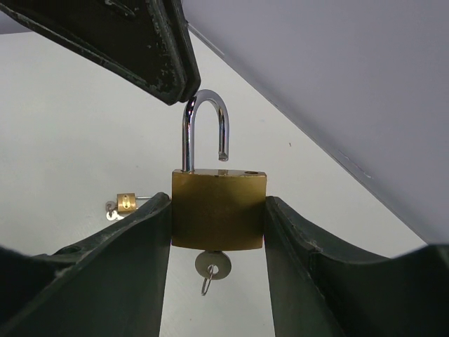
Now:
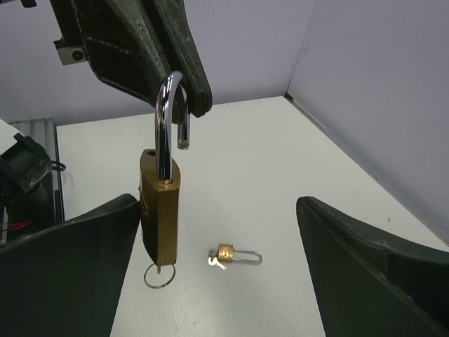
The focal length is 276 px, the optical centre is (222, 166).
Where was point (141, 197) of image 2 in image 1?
on the gripper
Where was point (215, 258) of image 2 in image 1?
[114, 212]
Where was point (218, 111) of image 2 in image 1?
hidden
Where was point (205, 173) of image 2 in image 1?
[90, 112]
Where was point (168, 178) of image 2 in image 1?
moved
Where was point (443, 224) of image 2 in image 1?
[331, 143]
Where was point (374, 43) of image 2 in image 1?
out of view
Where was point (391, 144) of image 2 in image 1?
[289, 69]
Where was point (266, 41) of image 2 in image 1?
out of view
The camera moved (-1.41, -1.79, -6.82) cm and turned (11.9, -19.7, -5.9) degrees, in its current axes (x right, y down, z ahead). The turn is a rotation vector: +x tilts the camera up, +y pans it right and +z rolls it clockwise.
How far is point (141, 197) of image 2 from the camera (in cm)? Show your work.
In image 1: it moves with the camera, so can't triangulate
Estimated depth ≈ 12.6 cm
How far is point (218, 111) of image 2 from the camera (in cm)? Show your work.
In image 1: hidden, so can't triangulate
Estimated depth ≈ 83.8 cm
